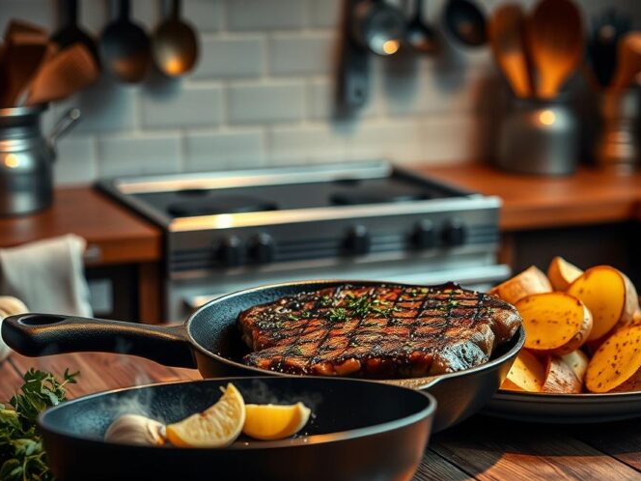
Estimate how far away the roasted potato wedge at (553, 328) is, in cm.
128.8
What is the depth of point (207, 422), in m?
0.98
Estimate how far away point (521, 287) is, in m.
1.41
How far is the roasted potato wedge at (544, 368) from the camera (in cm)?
125.8
